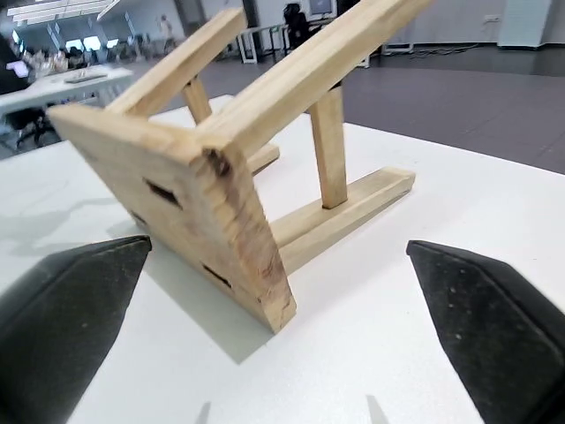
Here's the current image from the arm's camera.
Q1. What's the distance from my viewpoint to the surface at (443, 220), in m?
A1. about 0.255 m

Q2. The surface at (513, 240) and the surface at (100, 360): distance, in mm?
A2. about 289 mm

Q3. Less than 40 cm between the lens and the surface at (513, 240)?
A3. yes

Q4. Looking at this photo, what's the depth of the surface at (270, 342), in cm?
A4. about 18.2 cm

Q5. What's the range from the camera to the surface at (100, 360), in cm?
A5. about 7.2 cm

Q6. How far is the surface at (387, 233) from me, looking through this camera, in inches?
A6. about 9.9 in

